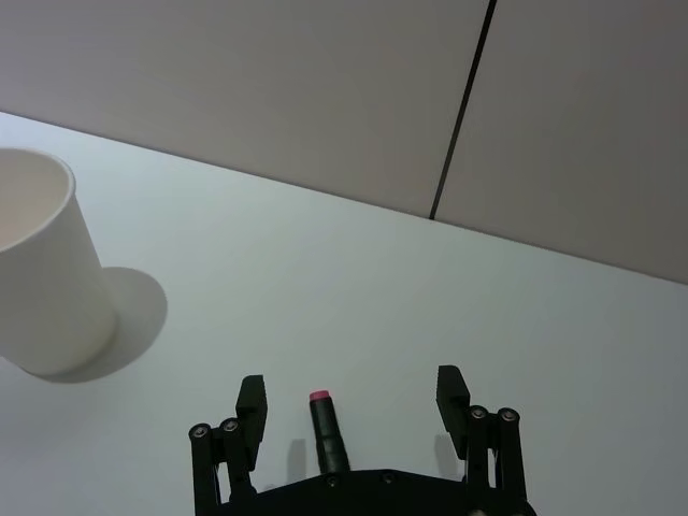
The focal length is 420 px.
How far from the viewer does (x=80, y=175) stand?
400 mm

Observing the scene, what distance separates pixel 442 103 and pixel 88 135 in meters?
0.365

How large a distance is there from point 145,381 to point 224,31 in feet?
0.838

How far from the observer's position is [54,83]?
410 millimetres

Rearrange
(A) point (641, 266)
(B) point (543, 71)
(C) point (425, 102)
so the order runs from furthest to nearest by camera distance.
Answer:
(A) point (641, 266) → (C) point (425, 102) → (B) point (543, 71)

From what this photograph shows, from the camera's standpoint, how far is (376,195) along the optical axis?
385 mm

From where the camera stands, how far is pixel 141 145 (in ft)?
1.420

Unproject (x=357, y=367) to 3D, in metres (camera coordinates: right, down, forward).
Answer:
(0.010, 0.072, 0.279)

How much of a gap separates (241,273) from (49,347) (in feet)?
0.426

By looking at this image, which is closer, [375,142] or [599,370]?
[599,370]

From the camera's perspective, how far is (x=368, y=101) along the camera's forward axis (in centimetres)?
32.1

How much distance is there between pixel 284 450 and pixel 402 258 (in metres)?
0.168

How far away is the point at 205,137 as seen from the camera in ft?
1.312

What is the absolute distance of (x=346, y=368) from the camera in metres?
0.278

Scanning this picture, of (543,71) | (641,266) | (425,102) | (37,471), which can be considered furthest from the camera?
(641,266)

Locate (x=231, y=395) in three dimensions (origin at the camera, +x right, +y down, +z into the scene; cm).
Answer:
(-6.8, 8.4, 26.1)

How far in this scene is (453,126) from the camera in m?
0.314

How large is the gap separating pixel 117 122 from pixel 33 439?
307 millimetres

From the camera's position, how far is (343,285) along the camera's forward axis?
1.056 ft

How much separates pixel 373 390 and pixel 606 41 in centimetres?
25.0

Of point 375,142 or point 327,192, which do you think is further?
point 327,192

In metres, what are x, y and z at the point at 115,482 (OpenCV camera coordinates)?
(-0.121, 0.120, 0.224)

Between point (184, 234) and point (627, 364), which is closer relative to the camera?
point (627, 364)
